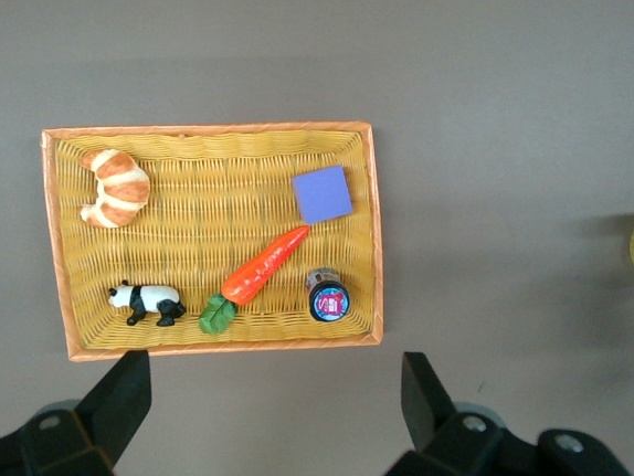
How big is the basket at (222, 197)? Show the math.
Real size ≈ 39.5 cm
Edge pixels: (52, 245), (379, 227)
Size in pixels = √((379 - 52)² + (245 - 227)²) = 327 px
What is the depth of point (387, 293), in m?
0.61
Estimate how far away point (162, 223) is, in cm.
57.2
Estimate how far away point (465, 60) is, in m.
0.59
